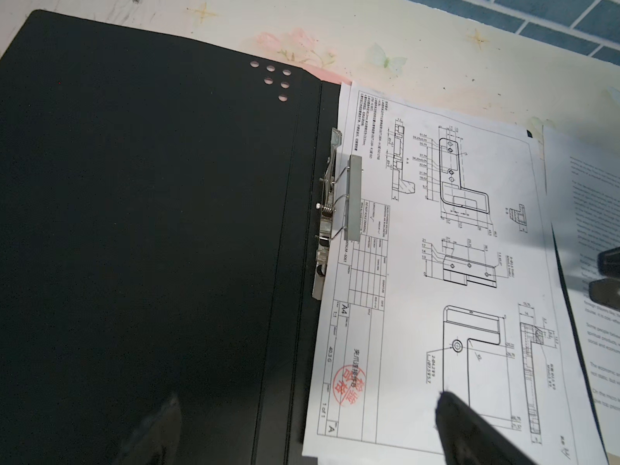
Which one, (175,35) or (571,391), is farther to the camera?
(175,35)

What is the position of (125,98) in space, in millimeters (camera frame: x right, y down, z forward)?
(-148, -100, 213)

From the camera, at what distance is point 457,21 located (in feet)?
1.177

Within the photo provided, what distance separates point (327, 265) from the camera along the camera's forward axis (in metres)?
0.194

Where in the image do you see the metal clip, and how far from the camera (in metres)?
(355, 202), 0.199 metres

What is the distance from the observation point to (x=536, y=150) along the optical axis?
295mm

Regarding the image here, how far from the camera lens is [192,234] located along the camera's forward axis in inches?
7.15

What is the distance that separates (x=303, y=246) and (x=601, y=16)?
20.03 inches

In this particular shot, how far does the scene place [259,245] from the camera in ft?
0.617

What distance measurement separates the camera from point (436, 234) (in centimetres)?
22.6

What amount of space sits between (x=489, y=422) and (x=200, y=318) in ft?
0.693

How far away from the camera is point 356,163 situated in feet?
0.687

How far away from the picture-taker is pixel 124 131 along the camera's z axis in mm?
202

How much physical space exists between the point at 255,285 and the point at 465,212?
198 millimetres

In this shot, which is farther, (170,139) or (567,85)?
(567,85)

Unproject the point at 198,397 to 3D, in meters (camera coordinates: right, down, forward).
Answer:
(-0.066, 0.091, 0.146)

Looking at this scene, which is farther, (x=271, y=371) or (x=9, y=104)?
(x=9, y=104)

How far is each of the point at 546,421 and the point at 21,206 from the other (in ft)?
1.290
